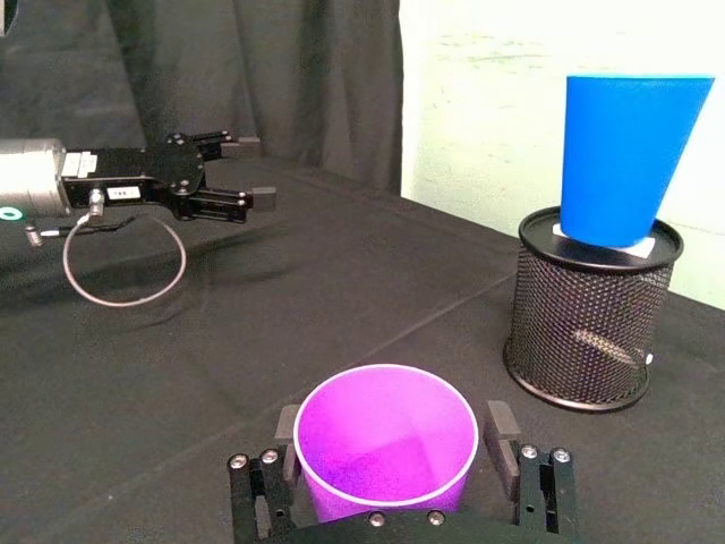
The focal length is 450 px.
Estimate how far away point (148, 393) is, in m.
0.29
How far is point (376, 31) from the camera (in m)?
0.83
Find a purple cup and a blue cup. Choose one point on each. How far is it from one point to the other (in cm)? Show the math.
Purple cup: at (386, 433), depth: about 16.9 cm
Blue cup: at (630, 124), depth: about 19.8 cm
Difference in the image plane: about 16.9 cm
Depth difference = 19.8 - 16.9 = 2.9 cm
Total distance = sqrt(difference in the image plane^2 + depth difference^2) = sqrt(16.9^2 + 2.9^2) = 17.1 cm
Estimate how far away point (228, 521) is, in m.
0.21
